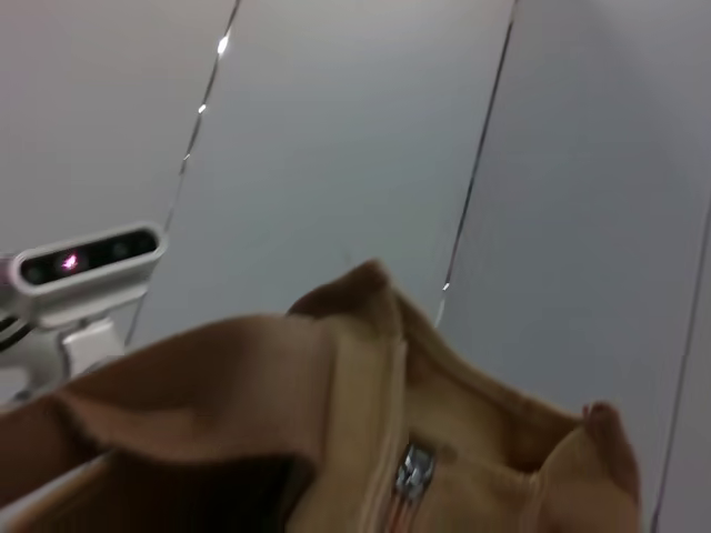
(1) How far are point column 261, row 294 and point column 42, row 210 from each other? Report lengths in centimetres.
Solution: 27.6 cm
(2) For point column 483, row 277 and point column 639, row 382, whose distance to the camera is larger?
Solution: point column 483, row 277
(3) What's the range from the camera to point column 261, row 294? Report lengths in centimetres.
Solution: 88.5 cm
